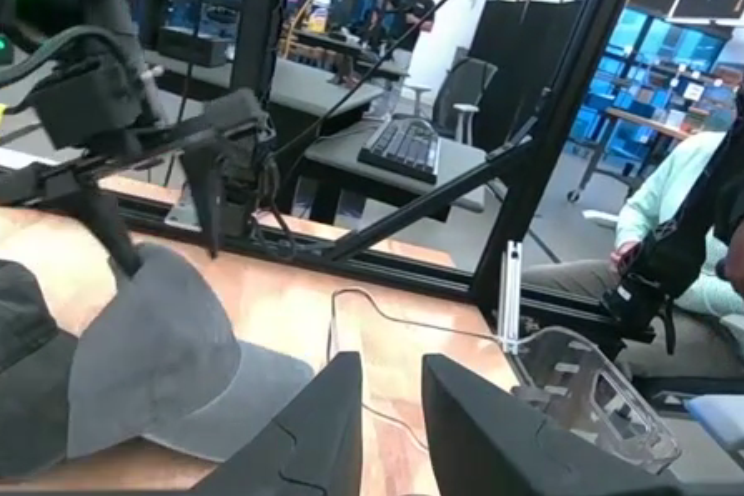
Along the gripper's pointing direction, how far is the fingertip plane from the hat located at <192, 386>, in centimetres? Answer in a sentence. Looking down the gripper's axis, the fingertips are behind the hat located at <192, 386> by 24.1 cm.
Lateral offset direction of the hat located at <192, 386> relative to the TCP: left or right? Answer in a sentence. Relative to my fingers, the hat located at <192, 386> is on my left.
